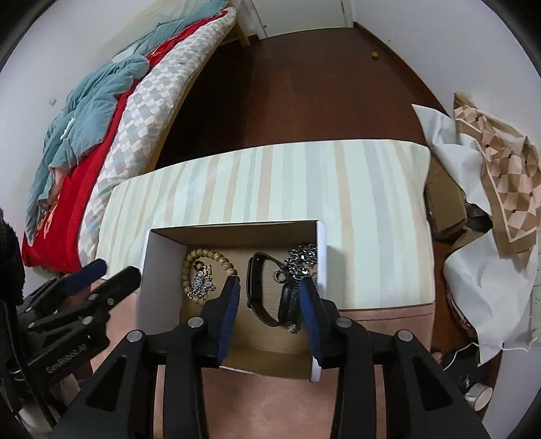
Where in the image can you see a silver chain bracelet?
[301,259]

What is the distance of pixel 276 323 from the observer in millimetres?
187

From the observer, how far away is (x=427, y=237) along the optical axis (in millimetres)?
184

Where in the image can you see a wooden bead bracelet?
(216, 256)

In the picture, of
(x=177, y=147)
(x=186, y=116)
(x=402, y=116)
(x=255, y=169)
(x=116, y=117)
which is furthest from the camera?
(x=186, y=116)

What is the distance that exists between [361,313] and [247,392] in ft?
0.511

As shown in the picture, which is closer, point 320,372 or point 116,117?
point 320,372

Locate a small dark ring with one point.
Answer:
(279, 276)

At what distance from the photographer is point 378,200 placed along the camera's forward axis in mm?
212

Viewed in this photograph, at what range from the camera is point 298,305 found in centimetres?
18.9

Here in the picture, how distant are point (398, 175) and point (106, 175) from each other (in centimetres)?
58.3

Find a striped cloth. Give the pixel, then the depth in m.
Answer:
(354, 189), 0.224 m

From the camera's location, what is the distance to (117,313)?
26.8 cm

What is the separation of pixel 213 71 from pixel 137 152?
146.2 cm

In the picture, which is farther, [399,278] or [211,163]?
[211,163]

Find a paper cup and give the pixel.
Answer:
[478, 396]

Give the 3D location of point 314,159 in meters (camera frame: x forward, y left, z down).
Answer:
(0.252, -0.058, -0.090)

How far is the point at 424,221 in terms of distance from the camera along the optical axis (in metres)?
0.191

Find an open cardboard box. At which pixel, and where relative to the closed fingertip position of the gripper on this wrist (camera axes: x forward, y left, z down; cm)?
(161,267), offset (8.3, 12.3, 0.7)

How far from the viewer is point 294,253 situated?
8.11 inches

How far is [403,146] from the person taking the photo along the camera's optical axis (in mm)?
226

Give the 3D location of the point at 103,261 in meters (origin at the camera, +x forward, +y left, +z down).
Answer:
(0.164, 0.171, 0.033)

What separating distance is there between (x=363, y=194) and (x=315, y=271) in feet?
0.344
